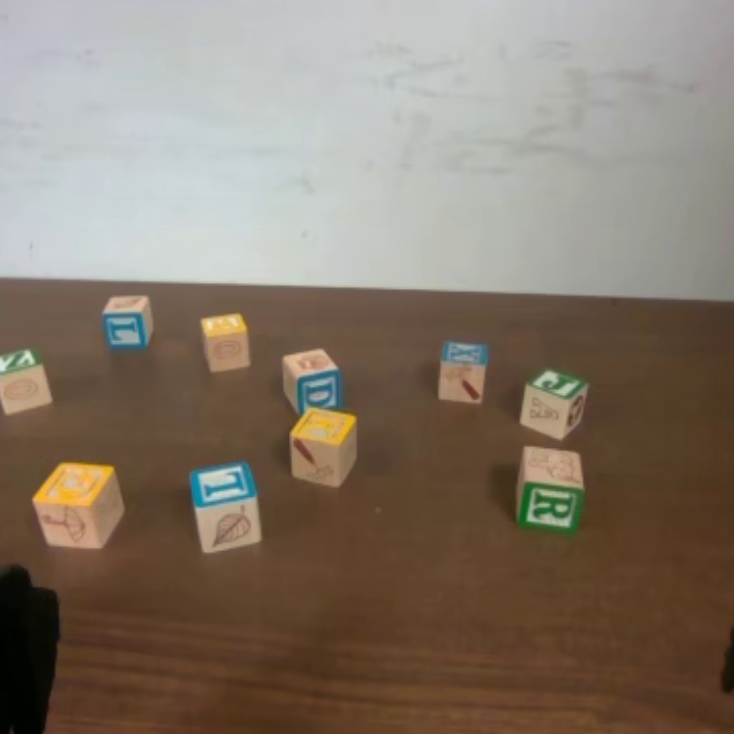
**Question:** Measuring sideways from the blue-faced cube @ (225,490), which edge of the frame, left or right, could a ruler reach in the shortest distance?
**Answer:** Left

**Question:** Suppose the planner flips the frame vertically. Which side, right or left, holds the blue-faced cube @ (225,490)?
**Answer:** Left

